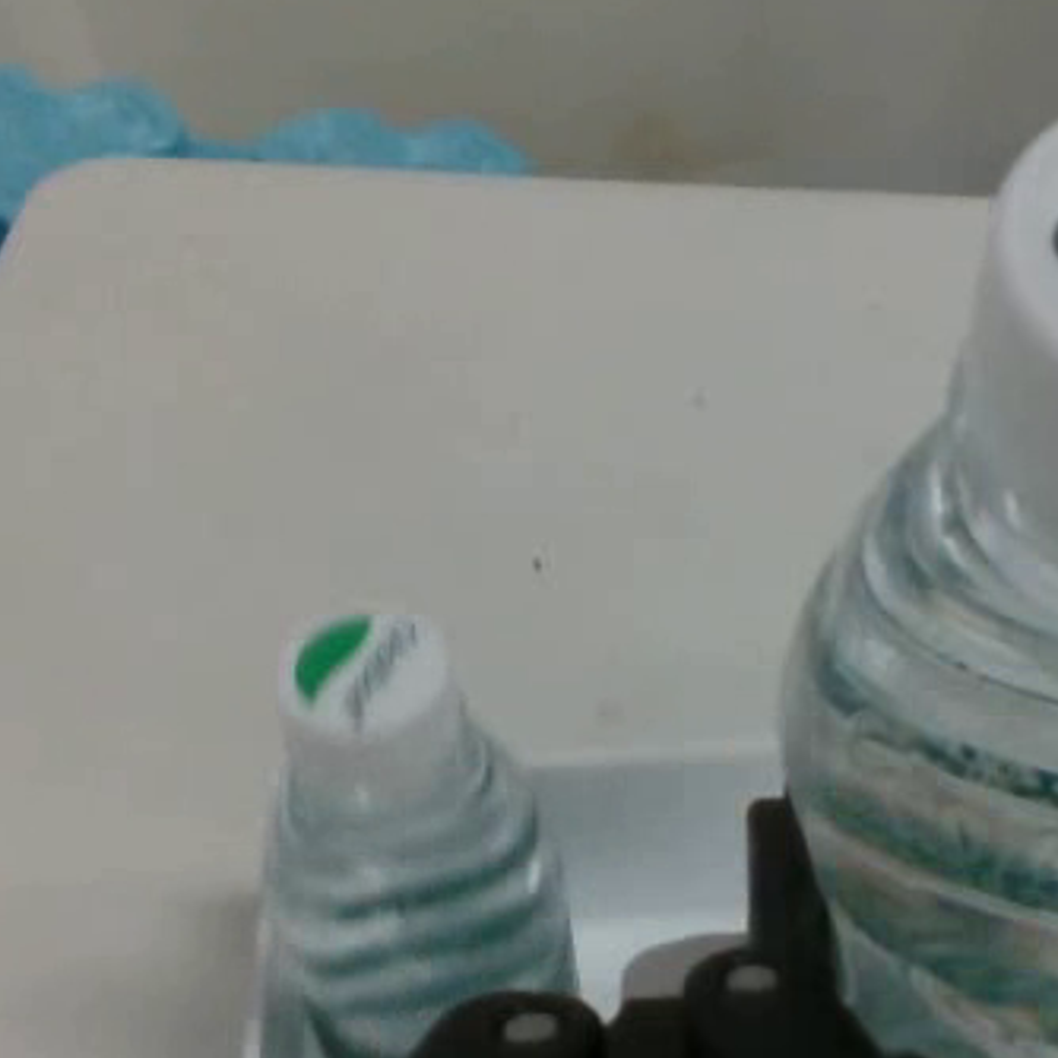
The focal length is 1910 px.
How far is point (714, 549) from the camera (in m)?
0.618
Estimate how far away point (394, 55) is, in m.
1.101
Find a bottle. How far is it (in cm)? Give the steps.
Position in the image: (413, 888)
Opposite edges: (263, 905), (528, 784)
Apparent size = √((528 - 263)² + (905 - 784)²) = 291 px
True size ≈ 5.7 cm
Distance = focal length × true size / apparent size = 1910 × 5.7 / 291 = 37.4 cm
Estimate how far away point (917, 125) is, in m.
1.126
